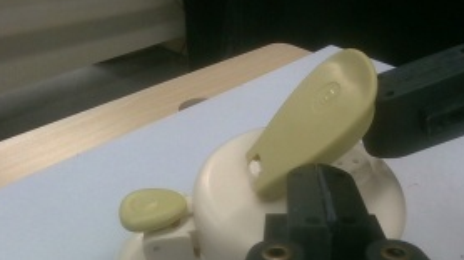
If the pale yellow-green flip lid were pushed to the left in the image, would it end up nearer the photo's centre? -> Yes.
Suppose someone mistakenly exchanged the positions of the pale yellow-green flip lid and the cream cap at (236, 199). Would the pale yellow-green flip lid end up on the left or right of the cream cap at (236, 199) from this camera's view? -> Left.
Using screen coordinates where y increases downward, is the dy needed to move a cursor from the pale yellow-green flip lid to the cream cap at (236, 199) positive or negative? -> Positive.
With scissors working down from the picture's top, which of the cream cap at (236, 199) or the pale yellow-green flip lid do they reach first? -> The pale yellow-green flip lid.
